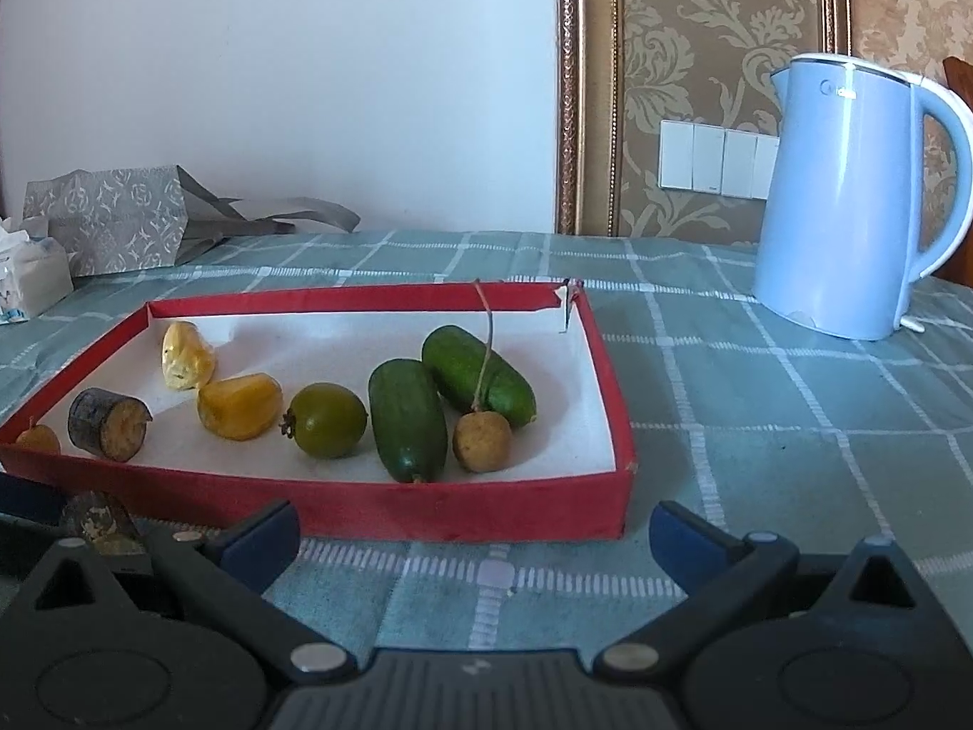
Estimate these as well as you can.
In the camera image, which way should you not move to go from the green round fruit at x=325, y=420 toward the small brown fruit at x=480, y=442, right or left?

Left.

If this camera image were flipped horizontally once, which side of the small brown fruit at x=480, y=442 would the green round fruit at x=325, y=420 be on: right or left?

Right.

